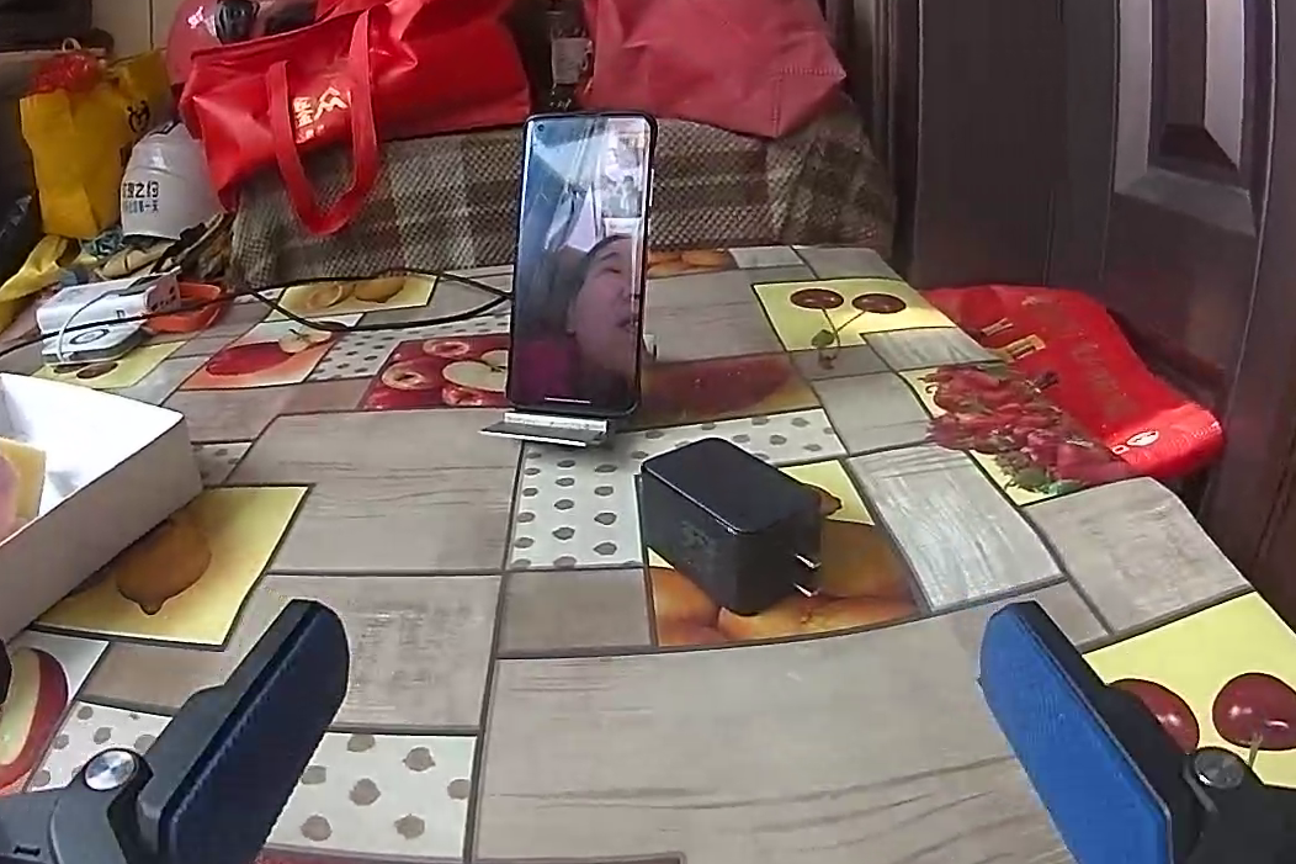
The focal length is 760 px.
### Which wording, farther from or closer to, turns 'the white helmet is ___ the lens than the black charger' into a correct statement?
Farther from

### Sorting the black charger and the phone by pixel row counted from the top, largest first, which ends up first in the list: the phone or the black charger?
The black charger

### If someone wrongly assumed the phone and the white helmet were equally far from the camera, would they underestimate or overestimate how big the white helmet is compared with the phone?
Underestimate

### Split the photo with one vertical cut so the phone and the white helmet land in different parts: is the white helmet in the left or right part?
Left

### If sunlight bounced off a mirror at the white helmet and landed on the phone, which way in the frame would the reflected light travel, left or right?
Right

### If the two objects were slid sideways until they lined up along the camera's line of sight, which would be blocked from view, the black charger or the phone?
The phone

